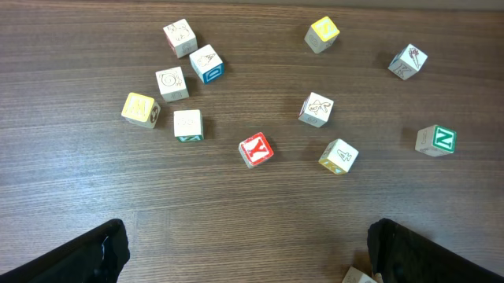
Q: Someone directly behind the camera, looking where it looks, wants to face the pale wooden cube at column 408, row 61. Should they turn left or right?
A: Right.
Q: Are both of these false from the camera's view: 'the pale wooden cube at column 408, row 61 is left of the gripper' and 'the gripper is right of the pale wooden cube at column 408, row 61'?
A: Yes.
